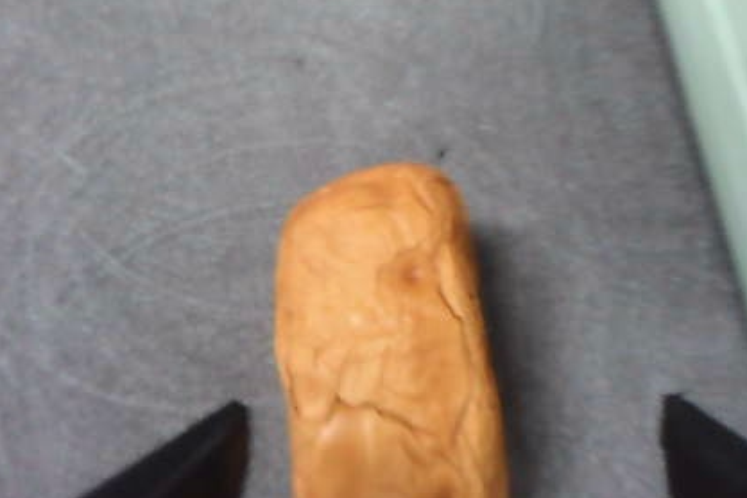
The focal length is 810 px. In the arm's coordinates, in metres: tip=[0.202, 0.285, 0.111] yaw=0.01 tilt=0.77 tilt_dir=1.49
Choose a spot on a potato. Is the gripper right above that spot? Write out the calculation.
Potato: pixel (391, 369)
Going straight down, the gripper lands at: (439, 459)
Offset right in the image ≈ -0.011 m
Offset up in the image ≈ 0.016 m
Image right, in the arm's axes = (cos(yaw), sin(yaw)) = (cos(0.01), sin(0.01)) = (1.000, 0.010)
Image up, in the arm's axes = (-sin(yaw), cos(yaw)) = (-0.010, 1.000)
Move = offset right · image right + offset up · image up = -0.011 · (1.000, 0.010) + 0.016 · (-0.010, 1.000) = (-0.011, 0.016) m
Target = tip + move = (0.202, 0.285) + (-0.011, 0.016) = (0.191, 0.301) m
Distance to move = √((-0.011)² + 0.016²) = 0.019 m
Lined up (within 0.02 m)? 0.019 < 0.02, so yes
